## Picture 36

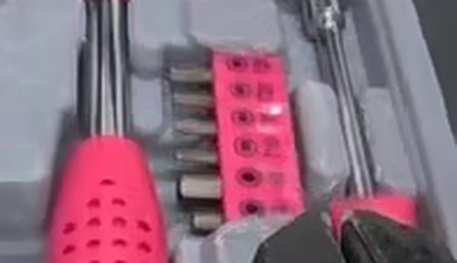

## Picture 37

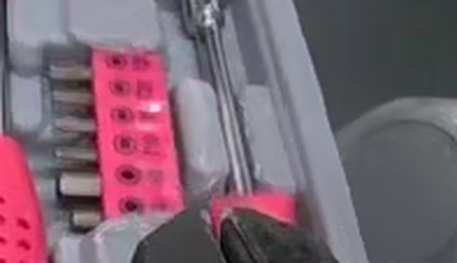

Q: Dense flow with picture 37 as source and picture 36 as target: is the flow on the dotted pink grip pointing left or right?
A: right
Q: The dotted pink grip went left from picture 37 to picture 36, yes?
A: no
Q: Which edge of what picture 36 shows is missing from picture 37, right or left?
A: left
